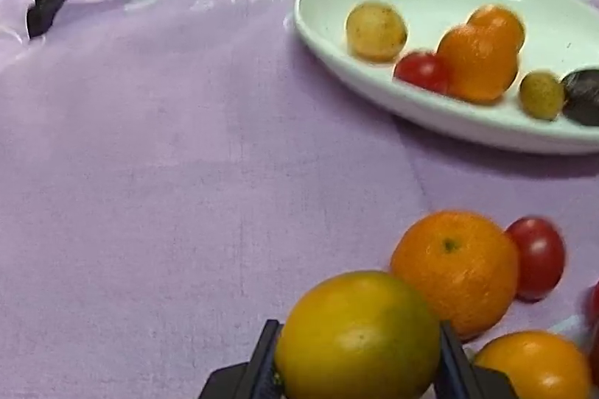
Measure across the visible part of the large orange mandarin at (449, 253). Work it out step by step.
Real size ≈ 4.1 cm
Opposite edges: (417, 222), (507, 309)
Apparent size = √((507 - 417)² + (309 - 222)²) = 125 px
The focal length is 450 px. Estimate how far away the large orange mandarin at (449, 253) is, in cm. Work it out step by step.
Distance from the camera = focal length × real size / apparent size = 450 × 4.1 / 125 = 14.8 cm
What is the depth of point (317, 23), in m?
0.263
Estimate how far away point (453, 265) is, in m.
0.136
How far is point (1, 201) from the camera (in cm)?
17.2
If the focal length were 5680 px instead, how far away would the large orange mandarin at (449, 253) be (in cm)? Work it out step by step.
Distance from the camera = focal length × real size / apparent size = 5680 × 4.1 / 125 = 186.3 cm
